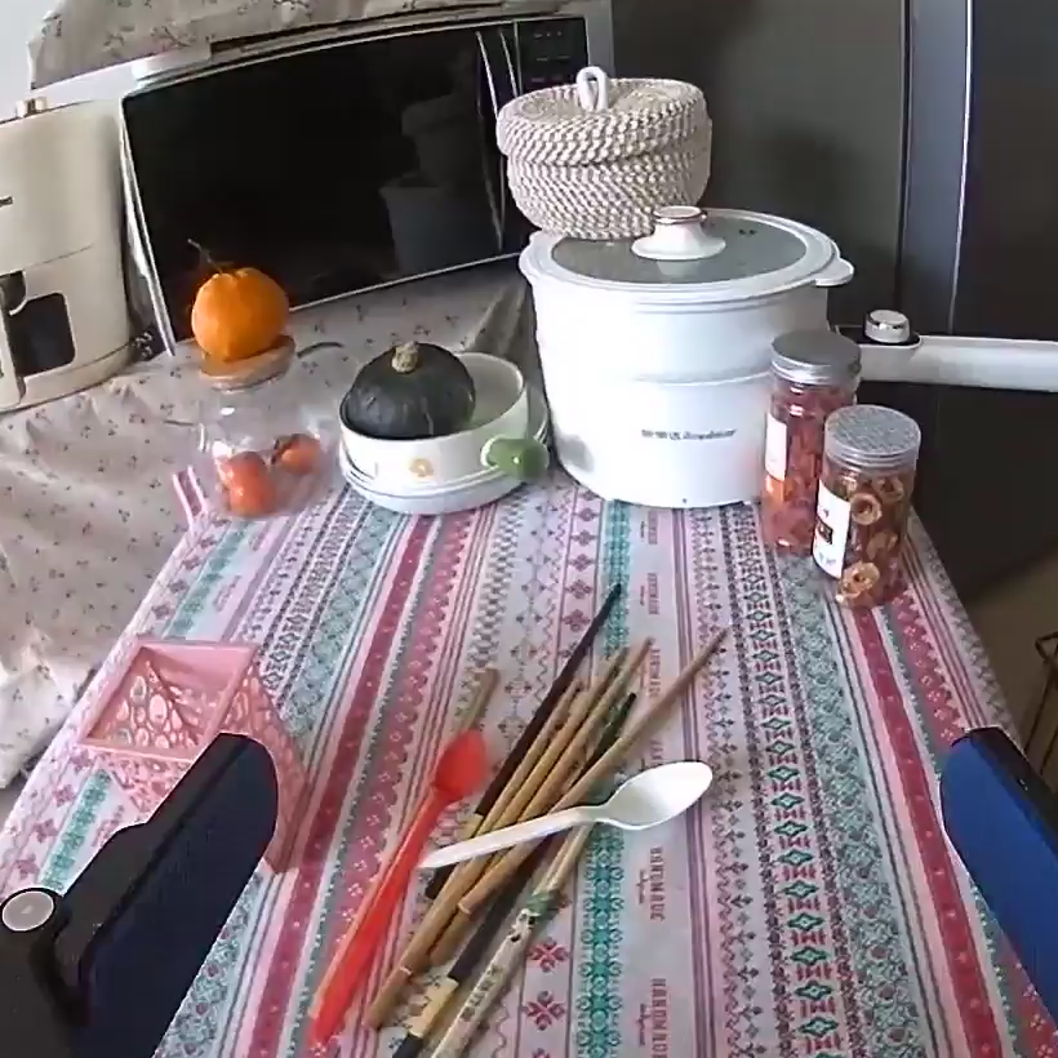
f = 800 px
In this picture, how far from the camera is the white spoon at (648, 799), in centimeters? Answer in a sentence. In this image, the depth of the white spoon at (648, 799) is roughly 37.4 centimeters.
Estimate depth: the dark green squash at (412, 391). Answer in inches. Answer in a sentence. In camera coordinates, the dark green squash at (412, 391) has a depth of 22.5 inches.
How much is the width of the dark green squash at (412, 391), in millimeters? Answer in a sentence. The real width of the dark green squash at (412, 391) is roughly 96 millimeters.
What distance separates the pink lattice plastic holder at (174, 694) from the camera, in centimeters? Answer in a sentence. Relative to the camera, the pink lattice plastic holder at (174, 694) sits at a depth of 36.9 centimeters.
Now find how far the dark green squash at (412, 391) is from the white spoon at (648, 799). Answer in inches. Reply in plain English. Straight-line distance, the white spoon at (648, 799) to the dark green squash at (412, 391): 13.6 inches.
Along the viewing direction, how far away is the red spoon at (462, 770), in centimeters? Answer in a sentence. The red spoon at (462, 770) appears at a camera distance of 39.4 centimeters.
